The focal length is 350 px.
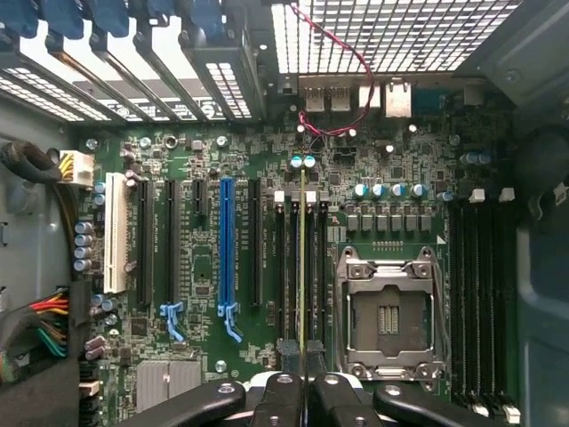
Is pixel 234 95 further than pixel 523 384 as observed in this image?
No

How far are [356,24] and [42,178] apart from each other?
20.1 cm

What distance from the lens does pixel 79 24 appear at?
0.150 meters

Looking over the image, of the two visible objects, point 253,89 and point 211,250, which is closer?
point 253,89

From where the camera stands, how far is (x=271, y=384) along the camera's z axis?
9.5 centimetres

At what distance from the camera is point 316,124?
258 millimetres

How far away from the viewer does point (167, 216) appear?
0.254 m

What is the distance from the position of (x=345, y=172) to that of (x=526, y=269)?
0.145 meters

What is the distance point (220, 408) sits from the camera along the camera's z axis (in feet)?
0.266

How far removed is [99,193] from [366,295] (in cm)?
21.1

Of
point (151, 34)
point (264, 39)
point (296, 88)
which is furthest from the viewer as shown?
point (296, 88)

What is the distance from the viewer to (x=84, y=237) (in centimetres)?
25.6

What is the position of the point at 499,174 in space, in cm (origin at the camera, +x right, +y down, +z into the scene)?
(15.7, -3.1, 25.3)

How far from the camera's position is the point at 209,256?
10.20 inches

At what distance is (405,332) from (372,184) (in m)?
0.108

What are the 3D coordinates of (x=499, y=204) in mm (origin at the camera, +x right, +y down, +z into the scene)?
(154, -10, 248)

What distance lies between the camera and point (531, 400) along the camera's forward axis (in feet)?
0.773

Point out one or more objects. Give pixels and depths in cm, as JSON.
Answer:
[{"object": "CPU socket", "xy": [388, 310], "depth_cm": 25.0}]
